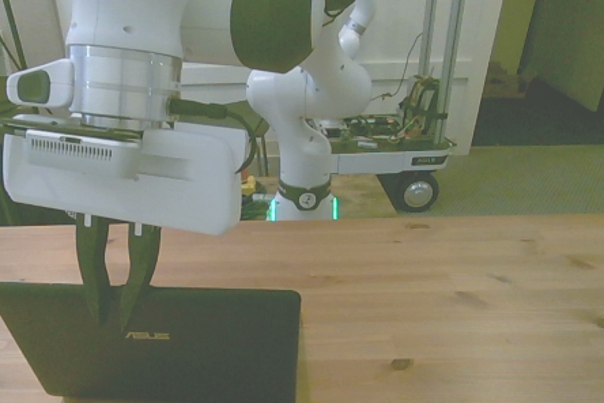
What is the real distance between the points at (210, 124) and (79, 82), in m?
0.096
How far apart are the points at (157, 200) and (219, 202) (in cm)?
5.0
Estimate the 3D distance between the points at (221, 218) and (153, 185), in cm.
5.8
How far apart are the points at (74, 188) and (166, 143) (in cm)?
8.8
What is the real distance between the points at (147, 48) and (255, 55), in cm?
9.9
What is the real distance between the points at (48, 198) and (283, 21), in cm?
22.9
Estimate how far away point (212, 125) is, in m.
0.391
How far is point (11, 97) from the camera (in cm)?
40.3
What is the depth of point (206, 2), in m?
0.411
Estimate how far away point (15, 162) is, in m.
0.431
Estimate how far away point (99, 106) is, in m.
0.371
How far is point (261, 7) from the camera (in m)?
0.396
